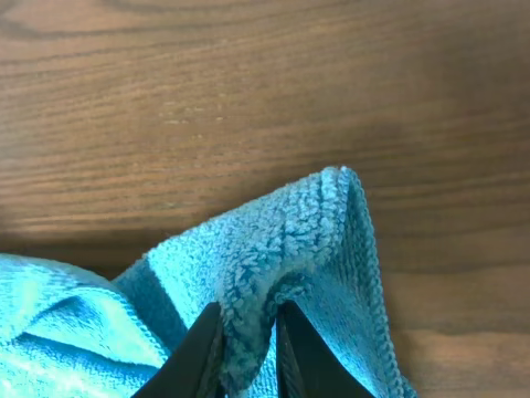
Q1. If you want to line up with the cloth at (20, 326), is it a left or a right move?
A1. left

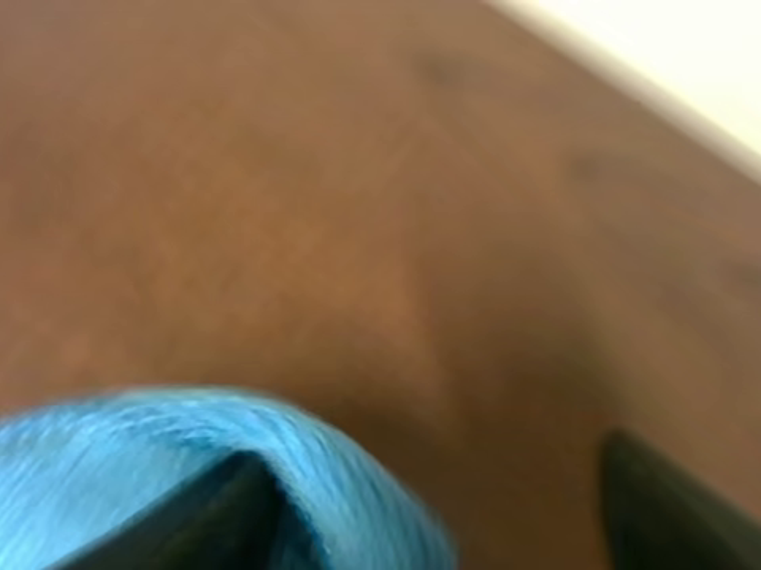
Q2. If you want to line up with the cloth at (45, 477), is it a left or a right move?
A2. left

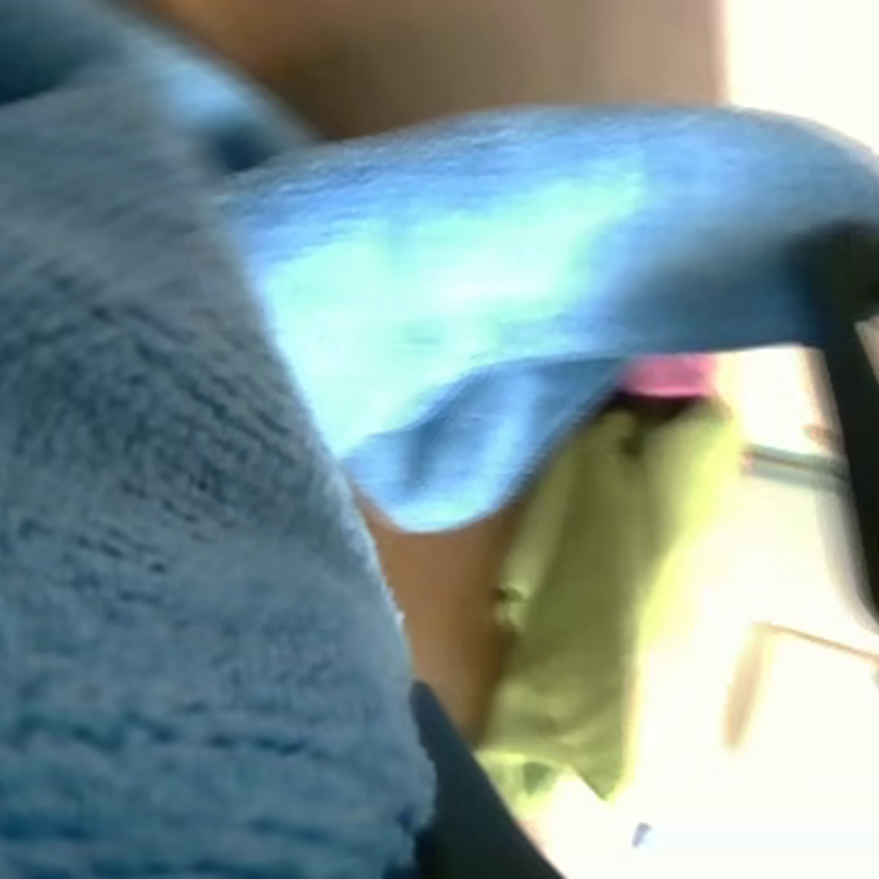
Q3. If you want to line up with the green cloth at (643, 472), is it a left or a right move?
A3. right

